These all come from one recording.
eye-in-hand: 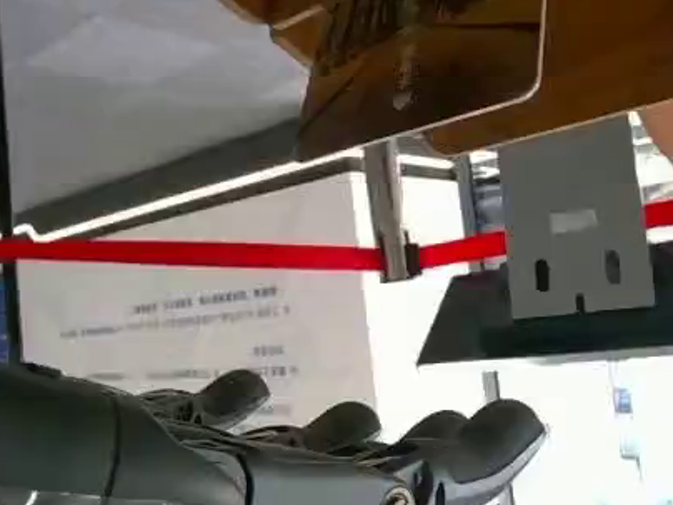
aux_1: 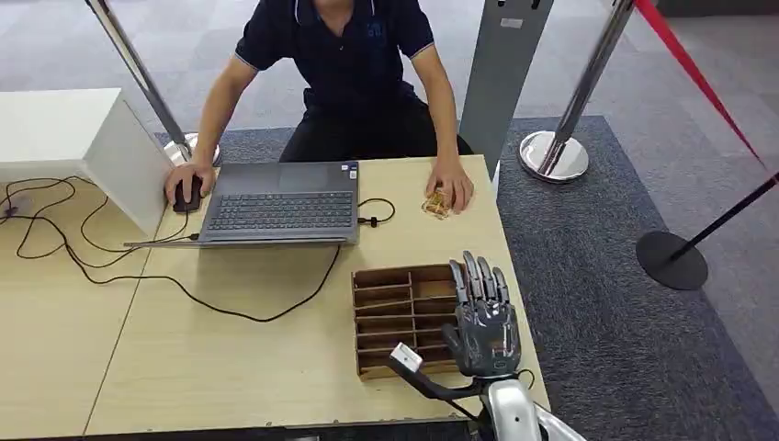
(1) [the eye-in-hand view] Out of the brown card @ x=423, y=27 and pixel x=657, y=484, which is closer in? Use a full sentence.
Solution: Of the brown card @ x=423, y=27 and pixel x=657, y=484, the lower depth value goes to the brown card @ x=423, y=27.
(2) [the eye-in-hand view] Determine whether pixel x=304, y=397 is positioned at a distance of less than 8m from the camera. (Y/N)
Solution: Y
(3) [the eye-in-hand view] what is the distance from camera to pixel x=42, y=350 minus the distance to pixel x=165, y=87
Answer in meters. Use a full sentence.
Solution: The depth gap between pixel x=165, y=87 and the farther pixel x=42, y=350 is 2.15m.
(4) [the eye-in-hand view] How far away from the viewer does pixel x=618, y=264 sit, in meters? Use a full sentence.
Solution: From where the picture was taken, pixel x=618, y=264 is about 1.03m away.
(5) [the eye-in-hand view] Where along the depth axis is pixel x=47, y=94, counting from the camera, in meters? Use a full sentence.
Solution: Pixel x=47, y=94 is at a depth of 2.86m.
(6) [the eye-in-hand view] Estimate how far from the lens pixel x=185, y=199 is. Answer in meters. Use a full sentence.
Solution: From where the picture was taken, pixel x=185, y=199 is about 4.14m away.
